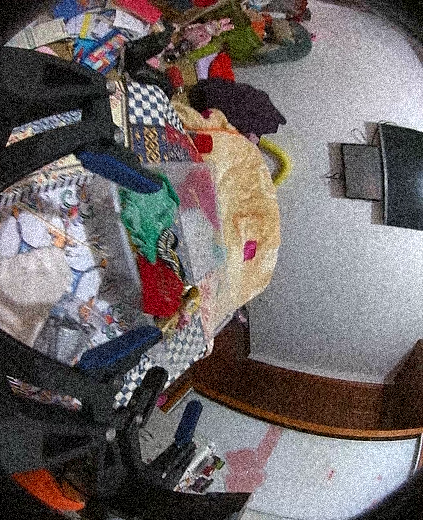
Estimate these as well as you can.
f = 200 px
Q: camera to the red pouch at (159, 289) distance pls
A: It's 19.9 cm away.
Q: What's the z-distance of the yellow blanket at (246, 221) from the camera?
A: I'd estimate 74.4 cm.
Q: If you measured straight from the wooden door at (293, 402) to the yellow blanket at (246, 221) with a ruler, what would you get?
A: Approximately 194.7 cm.
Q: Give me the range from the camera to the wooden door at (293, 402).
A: 155.9 cm.
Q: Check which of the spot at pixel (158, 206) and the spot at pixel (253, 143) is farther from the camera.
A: The spot at pixel (253, 143) is farther.
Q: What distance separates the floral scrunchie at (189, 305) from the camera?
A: I'd say 22.6 cm.
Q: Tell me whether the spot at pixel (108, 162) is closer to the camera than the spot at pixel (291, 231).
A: Yes.
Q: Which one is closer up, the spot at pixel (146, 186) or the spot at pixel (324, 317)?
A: The spot at pixel (146, 186) sits closer.
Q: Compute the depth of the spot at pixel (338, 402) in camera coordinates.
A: Depth: 137.2 cm.
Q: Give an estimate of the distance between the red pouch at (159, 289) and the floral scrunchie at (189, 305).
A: Just about 4.5 cm.
